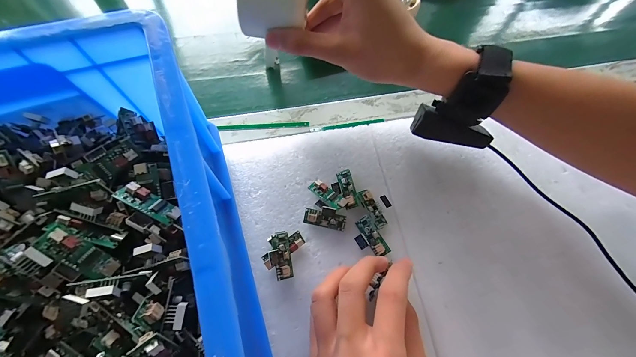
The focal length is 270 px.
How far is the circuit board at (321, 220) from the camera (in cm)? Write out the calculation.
Endpoints: (304, 212), (345, 221)
True span ≈ 3.8 cm
Span in the image = sqrt((345 - 304)^2 + (221 - 212)^2) = 42 px
Depth = focal length * true span / span in the image = 270 * 3.8 / 42 = 24.4 cm
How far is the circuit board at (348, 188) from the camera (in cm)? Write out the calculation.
Endpoints: (342, 170), (353, 207)
True span ≈ 3.8 cm
Span in the image = sqrt((353 - 342)^2 + (207 - 170)^2) = 39 px
Depth = focal length * true span / span in the image = 270 * 3.8 / 39 = 26.3 cm
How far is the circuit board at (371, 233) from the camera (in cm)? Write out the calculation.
Endpoints: (361, 218), (383, 256)
True span ≈ 4.0 cm
Span in the image = sqrt((383 - 361)^2 + (256 - 218)^2) = 44 px
Depth = focal length * true span / span in the image = 270 * 4.0 / 44 = 24.5 cm
